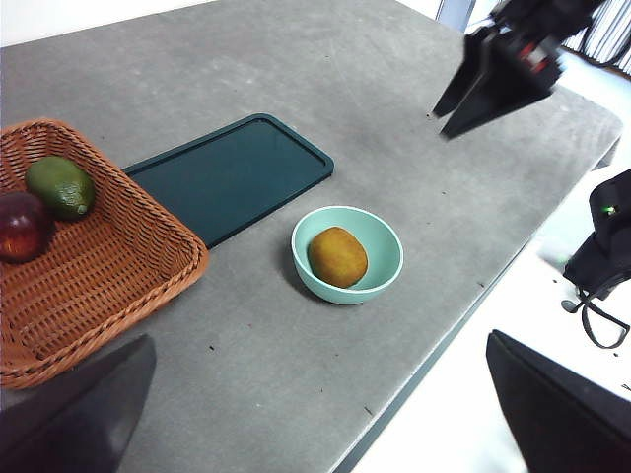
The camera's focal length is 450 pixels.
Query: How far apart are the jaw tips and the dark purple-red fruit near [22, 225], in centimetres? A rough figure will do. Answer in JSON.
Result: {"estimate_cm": 41}
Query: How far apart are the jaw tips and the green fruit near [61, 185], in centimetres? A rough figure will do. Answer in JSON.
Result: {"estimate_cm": 43}
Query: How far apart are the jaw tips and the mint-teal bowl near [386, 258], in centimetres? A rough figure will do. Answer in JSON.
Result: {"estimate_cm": 38}
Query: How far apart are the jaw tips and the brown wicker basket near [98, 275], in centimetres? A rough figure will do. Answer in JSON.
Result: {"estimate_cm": 40}
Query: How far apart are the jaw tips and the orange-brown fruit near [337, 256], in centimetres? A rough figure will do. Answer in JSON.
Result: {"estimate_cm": 35}
